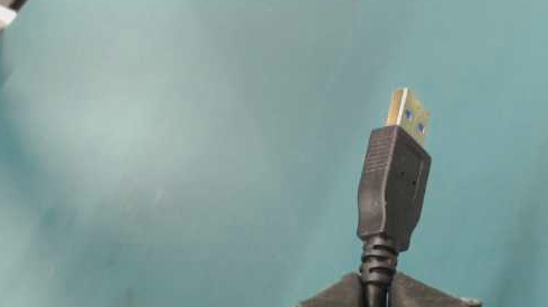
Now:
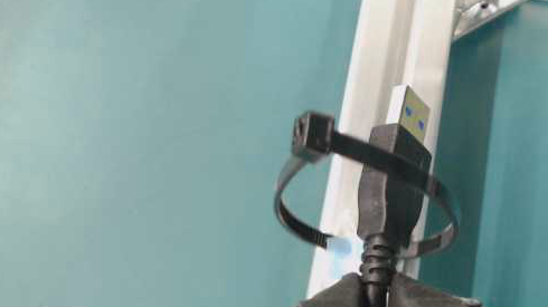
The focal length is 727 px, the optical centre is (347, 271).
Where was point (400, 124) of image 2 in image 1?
moved
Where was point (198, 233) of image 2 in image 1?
out of view
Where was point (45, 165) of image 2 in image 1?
hidden
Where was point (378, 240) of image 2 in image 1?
moved
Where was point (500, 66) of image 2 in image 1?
out of view
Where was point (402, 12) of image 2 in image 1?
out of view
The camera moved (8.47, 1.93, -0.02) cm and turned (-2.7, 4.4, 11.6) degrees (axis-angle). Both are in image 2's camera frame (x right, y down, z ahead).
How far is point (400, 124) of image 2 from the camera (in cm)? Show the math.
In image 1: it moved, so can't triangulate
Estimated depth ≈ 16.3 cm
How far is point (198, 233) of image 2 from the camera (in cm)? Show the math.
In image 1: out of view, so can't triangulate
Estimated depth ≈ 22.6 cm
